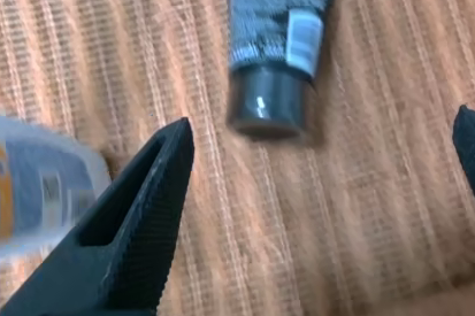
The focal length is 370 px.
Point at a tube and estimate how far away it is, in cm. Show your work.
Pixel: (276, 30)
Edge pixels: (229, 41), (322, 41)
Size in pixels = 322 - 229 = 93 px
Real size ~ 5.2 cm
Distance from the camera = focal length * real size / size in pixels = 370 * 5.2 / 93 = 20.7 cm
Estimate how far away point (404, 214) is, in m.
0.233
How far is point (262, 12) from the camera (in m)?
0.207
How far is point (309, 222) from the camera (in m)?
0.230
